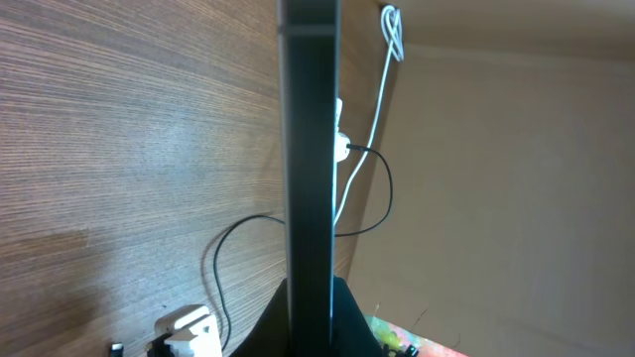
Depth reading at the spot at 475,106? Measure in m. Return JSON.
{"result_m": 0.806}
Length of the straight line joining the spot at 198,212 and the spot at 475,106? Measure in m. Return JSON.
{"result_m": 0.727}
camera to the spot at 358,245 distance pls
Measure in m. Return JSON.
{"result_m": 0.961}
